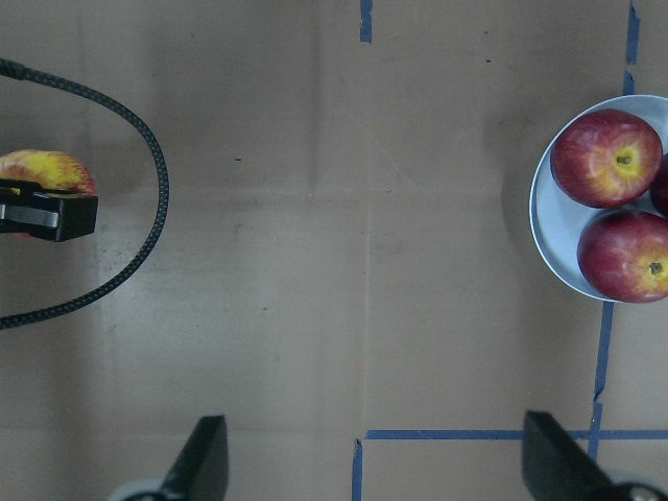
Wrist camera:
range to the spot at pixel [321, 311] ... 17.9 inches
measured depth of the spot at pixel [84, 414] ... 18.5 inches
the spot at pixel [445, 258] distance from viewpoint ... 17.7 inches
the spot at pixel [333, 65] range from camera ... 16.6 inches
